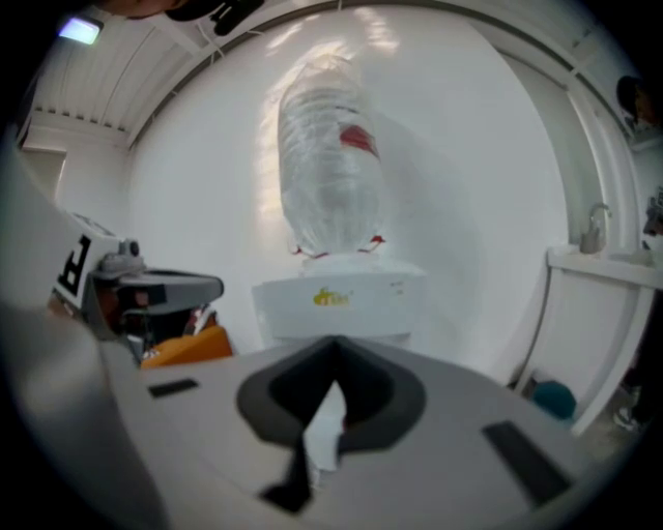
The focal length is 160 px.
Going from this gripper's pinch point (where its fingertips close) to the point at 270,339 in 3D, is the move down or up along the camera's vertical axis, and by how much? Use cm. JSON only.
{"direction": "down", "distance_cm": 9.5}

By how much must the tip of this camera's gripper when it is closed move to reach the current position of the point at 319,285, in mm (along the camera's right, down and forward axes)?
(-17, -16, 130)

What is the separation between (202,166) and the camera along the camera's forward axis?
632 millimetres

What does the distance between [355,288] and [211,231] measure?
2.586 feet

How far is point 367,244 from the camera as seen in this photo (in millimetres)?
342

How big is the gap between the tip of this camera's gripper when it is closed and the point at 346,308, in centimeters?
13.2

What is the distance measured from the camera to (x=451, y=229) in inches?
17.34

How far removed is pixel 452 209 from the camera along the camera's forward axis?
43.2cm

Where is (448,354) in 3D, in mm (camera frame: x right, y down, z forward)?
(446, 371, 483)

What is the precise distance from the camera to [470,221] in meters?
0.421

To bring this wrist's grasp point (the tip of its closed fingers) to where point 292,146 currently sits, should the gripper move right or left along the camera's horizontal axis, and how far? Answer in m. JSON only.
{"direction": "left", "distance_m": 0.080}

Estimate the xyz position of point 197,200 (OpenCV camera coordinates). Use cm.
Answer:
(-75.1, -33.0, 65.8)

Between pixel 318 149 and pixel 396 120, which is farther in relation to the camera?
pixel 396 120

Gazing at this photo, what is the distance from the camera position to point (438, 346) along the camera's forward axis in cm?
48.9

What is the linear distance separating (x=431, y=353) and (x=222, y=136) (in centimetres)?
141.4

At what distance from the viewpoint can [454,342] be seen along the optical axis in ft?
1.554

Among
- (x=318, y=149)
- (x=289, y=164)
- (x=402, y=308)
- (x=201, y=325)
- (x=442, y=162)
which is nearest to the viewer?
(x=402, y=308)

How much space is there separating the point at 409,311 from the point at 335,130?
1.133ft

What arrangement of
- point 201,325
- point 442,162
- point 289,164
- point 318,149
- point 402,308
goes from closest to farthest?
point 402,308 → point 318,149 → point 289,164 → point 442,162 → point 201,325

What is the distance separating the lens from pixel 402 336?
23.9 cm

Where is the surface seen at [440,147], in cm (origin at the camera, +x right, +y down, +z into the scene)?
(36.7, -39.4, 41.0)

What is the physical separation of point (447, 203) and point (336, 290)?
0.478 meters

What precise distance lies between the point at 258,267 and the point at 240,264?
101 mm

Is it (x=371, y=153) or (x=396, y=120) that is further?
(x=396, y=120)

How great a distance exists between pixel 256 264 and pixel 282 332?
436 mm

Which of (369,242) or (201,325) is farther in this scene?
(201,325)

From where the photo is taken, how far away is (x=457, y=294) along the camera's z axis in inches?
18.00
